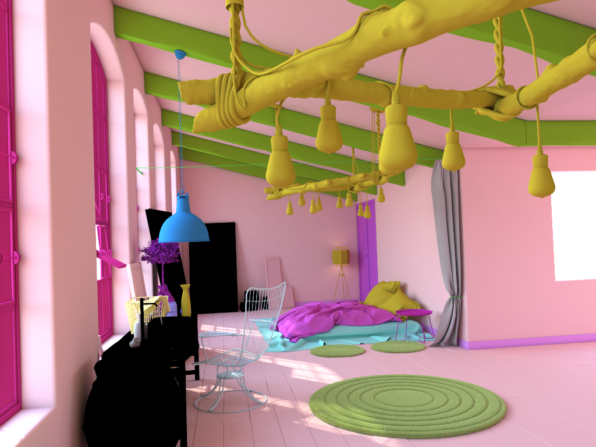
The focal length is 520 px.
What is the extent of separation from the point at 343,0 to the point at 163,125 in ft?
19.3

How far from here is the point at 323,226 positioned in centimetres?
1336

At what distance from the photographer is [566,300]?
7.71 m

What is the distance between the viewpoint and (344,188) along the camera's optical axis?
7862 millimetres

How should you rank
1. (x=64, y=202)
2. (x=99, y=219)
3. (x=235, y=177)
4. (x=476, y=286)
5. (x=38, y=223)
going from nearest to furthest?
(x=38, y=223)
(x=64, y=202)
(x=99, y=219)
(x=476, y=286)
(x=235, y=177)

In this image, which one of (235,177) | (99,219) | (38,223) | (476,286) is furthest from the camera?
(235,177)

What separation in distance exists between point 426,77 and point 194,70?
10.1 ft

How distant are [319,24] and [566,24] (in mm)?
2017

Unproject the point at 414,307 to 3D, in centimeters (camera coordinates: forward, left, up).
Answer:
(901, -204, -136)

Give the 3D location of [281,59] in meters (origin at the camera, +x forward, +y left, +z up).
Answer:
(5.48, 0.17, 1.81)

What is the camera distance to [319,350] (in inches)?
302

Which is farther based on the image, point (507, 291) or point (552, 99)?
point (507, 291)

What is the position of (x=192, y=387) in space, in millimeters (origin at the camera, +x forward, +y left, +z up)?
(5996, 1227, -1841)

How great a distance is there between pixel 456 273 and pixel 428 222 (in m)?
1.41

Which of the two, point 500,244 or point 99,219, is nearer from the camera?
point 99,219

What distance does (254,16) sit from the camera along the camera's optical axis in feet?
15.7

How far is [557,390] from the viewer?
540 centimetres

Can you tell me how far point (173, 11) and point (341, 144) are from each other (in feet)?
13.0

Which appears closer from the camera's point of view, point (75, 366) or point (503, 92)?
point (503, 92)

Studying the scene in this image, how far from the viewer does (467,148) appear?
756 centimetres

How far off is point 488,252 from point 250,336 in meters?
4.28

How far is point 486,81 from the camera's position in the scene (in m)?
5.06

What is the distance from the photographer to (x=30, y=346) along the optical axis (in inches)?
123
